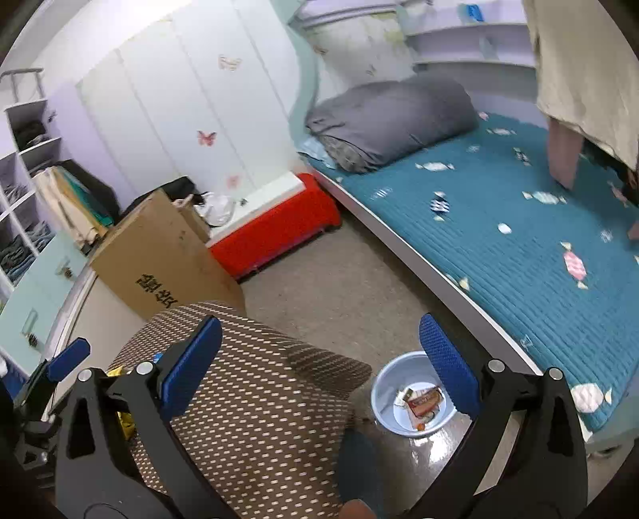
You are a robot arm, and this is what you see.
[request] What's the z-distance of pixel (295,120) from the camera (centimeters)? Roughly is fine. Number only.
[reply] 146
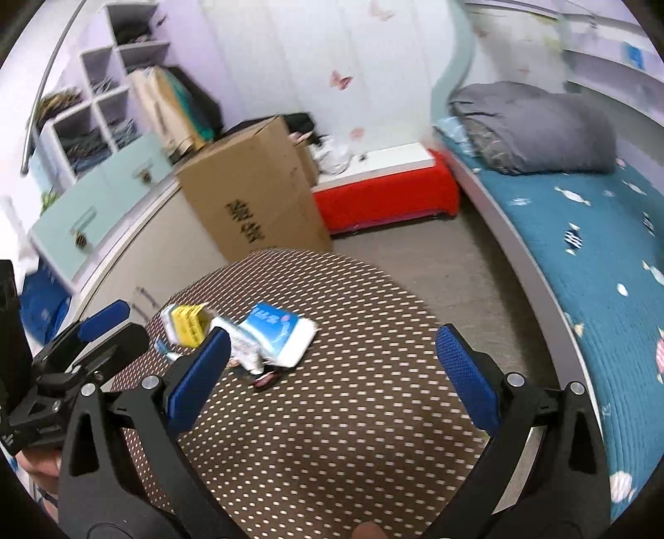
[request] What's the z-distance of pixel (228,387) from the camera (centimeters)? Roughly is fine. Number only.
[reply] 26
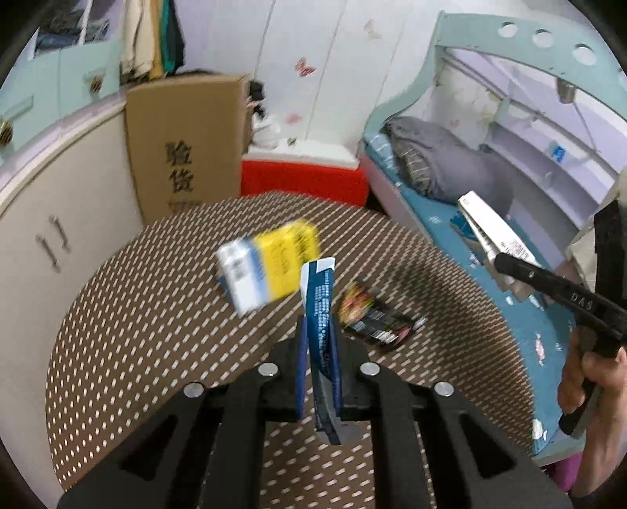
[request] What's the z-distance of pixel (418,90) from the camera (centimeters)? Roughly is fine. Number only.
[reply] 124
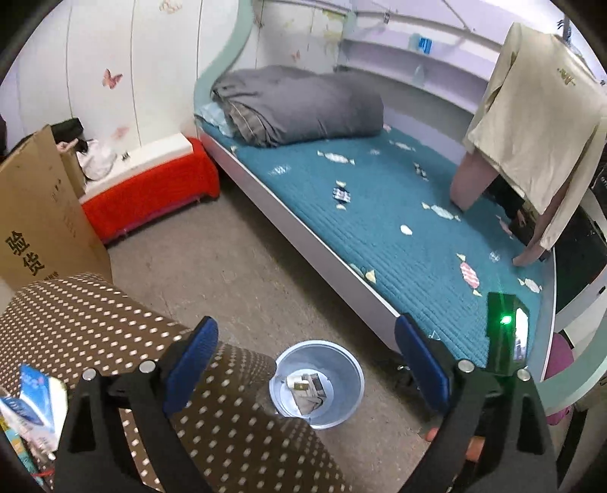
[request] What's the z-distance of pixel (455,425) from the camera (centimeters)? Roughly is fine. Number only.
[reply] 4
